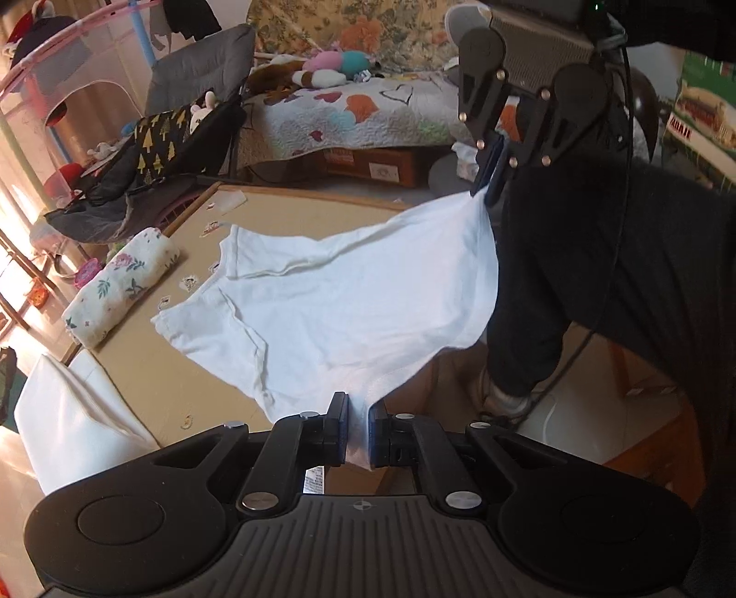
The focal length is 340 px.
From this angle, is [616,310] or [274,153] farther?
[274,153]

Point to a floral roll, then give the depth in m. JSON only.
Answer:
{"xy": [120, 285], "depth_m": 0.347}

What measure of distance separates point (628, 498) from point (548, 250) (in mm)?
333

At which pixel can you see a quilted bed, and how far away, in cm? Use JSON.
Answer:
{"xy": [368, 115], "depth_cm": 88.6}

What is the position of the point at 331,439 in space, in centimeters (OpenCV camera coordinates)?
(-1.0, 3.7, 10.3)

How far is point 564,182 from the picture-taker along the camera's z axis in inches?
10.73

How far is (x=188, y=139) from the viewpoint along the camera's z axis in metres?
0.701

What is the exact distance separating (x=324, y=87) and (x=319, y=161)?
0.345 meters

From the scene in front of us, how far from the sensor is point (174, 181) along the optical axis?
2.154ft

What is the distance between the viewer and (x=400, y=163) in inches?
44.90

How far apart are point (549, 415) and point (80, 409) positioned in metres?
0.804

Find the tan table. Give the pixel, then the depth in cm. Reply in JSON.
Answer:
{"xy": [138, 368], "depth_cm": 31.7}

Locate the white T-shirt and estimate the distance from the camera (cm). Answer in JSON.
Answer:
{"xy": [350, 299], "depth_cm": 30.5}

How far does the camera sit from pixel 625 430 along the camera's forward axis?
0.591 meters

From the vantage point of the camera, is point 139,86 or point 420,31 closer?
point 420,31

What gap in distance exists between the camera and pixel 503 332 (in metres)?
0.474

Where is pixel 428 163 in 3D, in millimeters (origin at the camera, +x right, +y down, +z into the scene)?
(237, -577, 1162)

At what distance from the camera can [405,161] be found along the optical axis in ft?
3.701

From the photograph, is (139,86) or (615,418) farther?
(139,86)

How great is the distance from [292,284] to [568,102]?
292 millimetres

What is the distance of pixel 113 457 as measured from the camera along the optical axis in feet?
0.643
